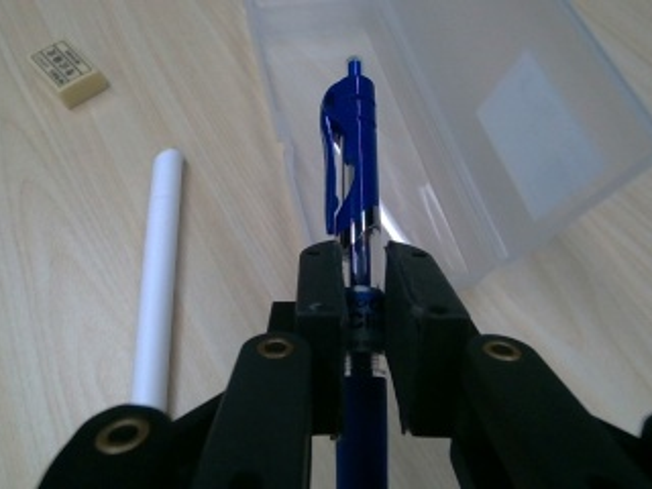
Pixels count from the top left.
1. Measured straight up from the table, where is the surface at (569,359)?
It's 0.0 inches up.
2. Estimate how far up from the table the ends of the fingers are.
I'd estimate 2.8 inches.
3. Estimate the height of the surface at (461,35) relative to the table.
Its height is 1.9 inches.
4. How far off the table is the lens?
The camera is at 6.9 inches.
